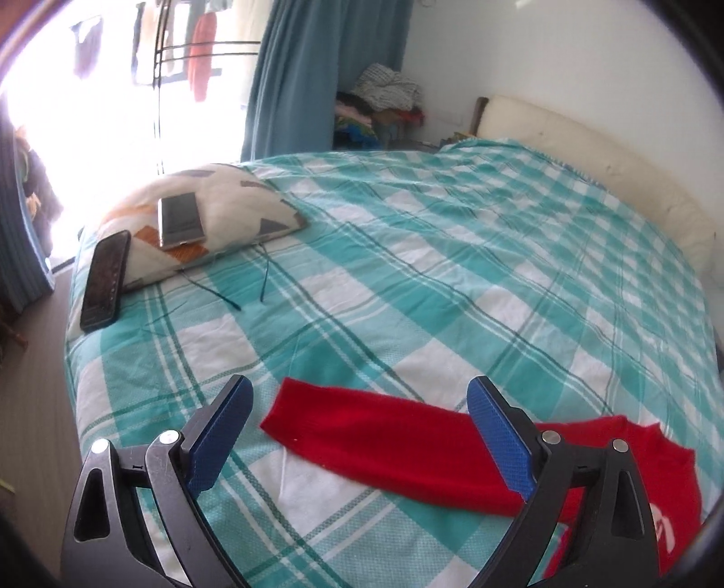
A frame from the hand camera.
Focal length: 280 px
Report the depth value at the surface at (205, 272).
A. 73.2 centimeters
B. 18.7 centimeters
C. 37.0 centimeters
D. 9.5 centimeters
C. 37.0 centimeters
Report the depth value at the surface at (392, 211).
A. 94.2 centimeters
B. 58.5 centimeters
B. 58.5 centimeters
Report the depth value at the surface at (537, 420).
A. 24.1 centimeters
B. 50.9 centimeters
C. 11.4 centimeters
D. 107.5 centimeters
A. 24.1 centimeters
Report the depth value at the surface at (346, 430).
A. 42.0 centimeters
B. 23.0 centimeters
B. 23.0 centimeters
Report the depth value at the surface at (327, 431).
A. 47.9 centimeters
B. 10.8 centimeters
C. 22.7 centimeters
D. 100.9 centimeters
C. 22.7 centimeters
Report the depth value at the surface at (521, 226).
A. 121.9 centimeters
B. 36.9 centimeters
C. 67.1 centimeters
C. 67.1 centimeters
